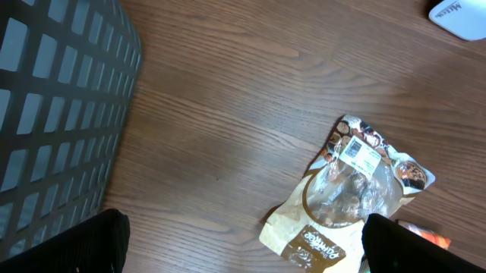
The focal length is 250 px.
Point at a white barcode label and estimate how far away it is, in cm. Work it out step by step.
Position in the image: (360, 156)
Endpoints: (346, 146), (376, 167)
Size in the image = sqrt((376 - 346)^2 + (167 - 146)^2) = 37 px
Physical size: about 5.0 cm
Distance from the camera = focal length * physical size / size in the image = 250 * 5.0 / 37 = 33.8 cm
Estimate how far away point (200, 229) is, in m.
0.374
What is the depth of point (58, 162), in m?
0.206
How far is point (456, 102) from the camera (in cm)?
38.0
